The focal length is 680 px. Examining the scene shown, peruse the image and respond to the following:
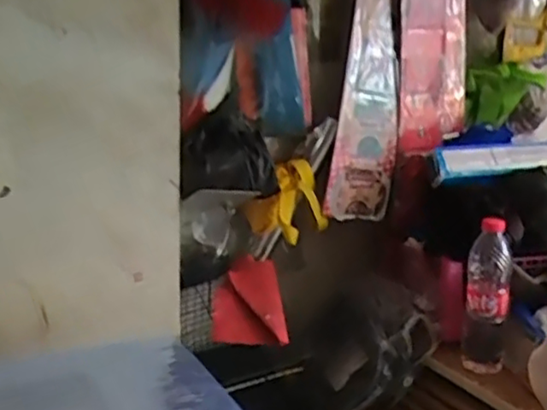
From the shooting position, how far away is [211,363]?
125.7 cm

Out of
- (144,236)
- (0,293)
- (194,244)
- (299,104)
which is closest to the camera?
(0,293)

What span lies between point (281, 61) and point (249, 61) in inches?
2.77

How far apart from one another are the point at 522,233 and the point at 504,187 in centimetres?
12.0

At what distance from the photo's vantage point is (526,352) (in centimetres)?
104.3

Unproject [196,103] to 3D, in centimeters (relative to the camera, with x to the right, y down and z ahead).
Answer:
(-12.1, -15.9, 106.4)

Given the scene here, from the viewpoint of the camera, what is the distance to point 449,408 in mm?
1001

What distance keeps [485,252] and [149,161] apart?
1.797 feet

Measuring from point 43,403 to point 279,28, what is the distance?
677 millimetres

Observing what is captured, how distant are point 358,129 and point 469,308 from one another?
388mm

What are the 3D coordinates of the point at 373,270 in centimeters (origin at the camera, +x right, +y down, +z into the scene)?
(19.3, 12.7, 130.4)

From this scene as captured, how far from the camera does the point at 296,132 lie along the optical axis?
1292 millimetres

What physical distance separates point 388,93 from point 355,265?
1.083ft

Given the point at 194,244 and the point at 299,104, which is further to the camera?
the point at 299,104

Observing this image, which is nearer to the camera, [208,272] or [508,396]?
[508,396]

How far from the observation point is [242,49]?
1.086 meters

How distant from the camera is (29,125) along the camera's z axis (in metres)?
0.807

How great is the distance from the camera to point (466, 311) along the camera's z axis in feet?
3.512

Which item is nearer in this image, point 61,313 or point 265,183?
point 61,313

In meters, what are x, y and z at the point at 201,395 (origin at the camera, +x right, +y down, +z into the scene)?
(-0.080, 0.213, 0.755)

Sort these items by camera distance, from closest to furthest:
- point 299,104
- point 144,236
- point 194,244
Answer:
point 144,236 < point 194,244 < point 299,104

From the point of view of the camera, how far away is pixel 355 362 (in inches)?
43.94

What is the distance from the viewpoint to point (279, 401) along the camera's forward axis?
3.547 ft
